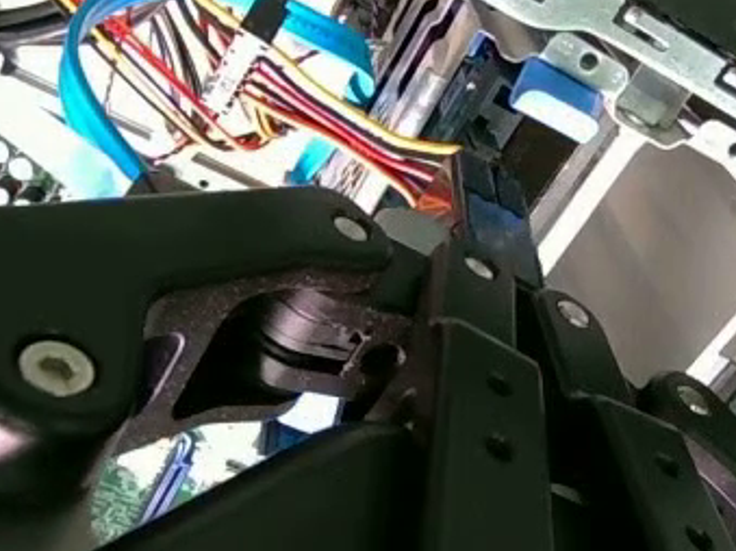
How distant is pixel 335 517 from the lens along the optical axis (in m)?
0.078

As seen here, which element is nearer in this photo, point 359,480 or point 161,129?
point 359,480

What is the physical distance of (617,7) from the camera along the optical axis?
14.1cm

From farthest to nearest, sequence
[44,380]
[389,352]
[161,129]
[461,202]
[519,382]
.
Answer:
[161,129] > [461,202] > [389,352] > [519,382] > [44,380]

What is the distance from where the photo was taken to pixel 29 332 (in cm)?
7.3

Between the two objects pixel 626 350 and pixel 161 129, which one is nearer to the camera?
pixel 626 350

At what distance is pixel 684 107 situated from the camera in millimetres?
169

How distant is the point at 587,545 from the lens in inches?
3.47

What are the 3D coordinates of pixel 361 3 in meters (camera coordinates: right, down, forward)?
(-0.002, -0.087, 0.273)

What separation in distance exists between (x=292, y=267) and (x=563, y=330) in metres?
0.043

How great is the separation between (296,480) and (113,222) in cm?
3.4

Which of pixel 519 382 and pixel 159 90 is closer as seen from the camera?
pixel 519 382

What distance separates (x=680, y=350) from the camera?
8.77 inches

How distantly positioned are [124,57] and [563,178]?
128 mm

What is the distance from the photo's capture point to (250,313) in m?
0.108

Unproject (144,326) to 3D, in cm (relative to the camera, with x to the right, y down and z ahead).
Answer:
(-2.1, 0.5, 8.1)

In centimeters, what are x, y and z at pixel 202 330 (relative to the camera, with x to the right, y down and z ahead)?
(-1.9, 0.6, 9.9)

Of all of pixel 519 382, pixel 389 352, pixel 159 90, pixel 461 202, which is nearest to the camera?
pixel 519 382

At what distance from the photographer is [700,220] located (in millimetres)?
237

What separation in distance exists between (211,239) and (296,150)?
0.231 meters

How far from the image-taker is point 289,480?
0.261 ft

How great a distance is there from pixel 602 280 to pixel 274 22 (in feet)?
0.565
